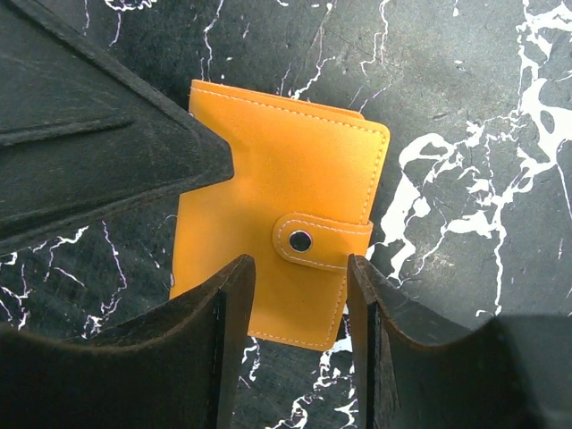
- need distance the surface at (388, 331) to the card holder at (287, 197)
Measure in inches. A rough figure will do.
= 4
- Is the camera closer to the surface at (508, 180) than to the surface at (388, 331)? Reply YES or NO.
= NO
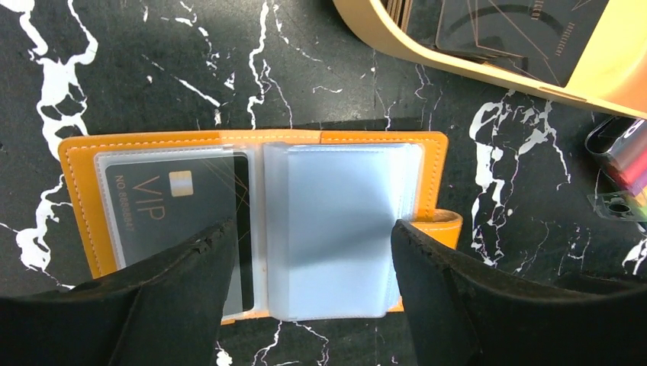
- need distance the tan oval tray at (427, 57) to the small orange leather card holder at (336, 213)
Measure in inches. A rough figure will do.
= 3
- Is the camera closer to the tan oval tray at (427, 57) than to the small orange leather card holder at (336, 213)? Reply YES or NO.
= YES
